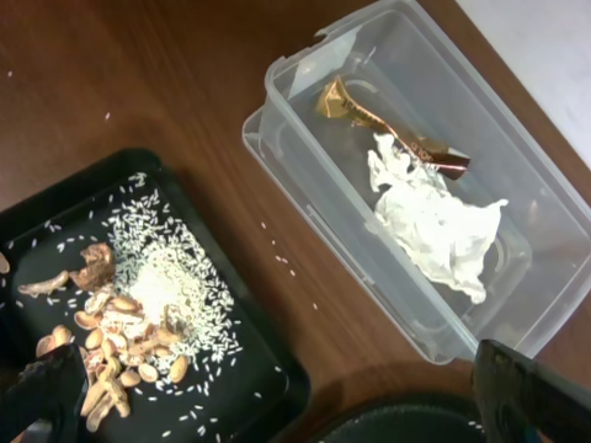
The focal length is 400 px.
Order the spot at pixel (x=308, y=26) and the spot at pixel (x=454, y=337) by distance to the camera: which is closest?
The spot at pixel (x=454, y=337).
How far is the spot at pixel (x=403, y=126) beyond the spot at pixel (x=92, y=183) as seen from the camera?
Around 11.1cm.
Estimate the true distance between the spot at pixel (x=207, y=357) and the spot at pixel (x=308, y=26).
Around 38.5cm.
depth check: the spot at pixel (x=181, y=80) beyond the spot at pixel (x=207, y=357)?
Yes.
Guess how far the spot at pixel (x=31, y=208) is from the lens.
Around 32.2cm.
